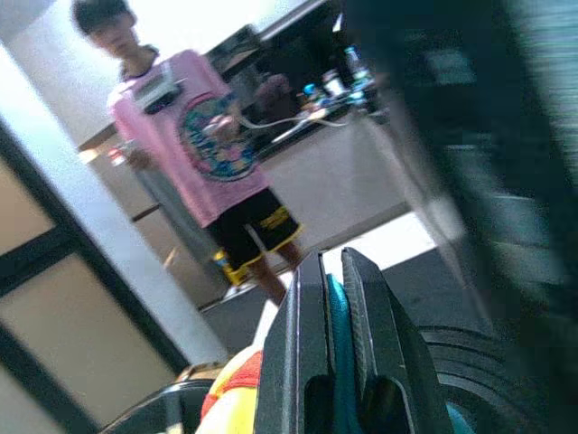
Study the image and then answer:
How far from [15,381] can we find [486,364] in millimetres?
1043

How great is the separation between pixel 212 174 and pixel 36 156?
0.551 metres

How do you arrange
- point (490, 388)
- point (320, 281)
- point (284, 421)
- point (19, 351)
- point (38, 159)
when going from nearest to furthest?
1. point (284, 421)
2. point (320, 281)
3. point (490, 388)
4. point (19, 351)
5. point (38, 159)

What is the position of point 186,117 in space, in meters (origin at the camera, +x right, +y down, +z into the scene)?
(-0.357, -0.327, 1.266)

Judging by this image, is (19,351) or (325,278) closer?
(325,278)

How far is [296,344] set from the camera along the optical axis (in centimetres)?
7.1

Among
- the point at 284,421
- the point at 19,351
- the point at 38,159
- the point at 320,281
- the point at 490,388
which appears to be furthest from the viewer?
the point at 38,159

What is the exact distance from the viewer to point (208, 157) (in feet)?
4.343

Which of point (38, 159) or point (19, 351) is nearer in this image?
point (19, 351)

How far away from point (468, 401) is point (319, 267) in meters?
0.523

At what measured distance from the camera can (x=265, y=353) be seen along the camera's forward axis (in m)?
0.075

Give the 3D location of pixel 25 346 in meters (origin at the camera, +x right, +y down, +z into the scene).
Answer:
(-0.675, 0.347, 0.926)

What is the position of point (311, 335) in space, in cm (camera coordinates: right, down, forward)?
(0.5, 2.5, 7.3)

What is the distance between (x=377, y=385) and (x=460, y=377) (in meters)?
0.510

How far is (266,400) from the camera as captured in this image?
6.5cm

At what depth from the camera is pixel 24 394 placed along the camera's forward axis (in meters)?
0.894

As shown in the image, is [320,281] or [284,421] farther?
[320,281]

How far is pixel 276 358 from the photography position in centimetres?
7.1

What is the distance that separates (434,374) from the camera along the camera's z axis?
0.230 feet

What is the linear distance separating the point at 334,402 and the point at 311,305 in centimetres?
2.0

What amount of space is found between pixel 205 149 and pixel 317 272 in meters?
1.283

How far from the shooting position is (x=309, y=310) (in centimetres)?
7.9

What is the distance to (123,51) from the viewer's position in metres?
1.153
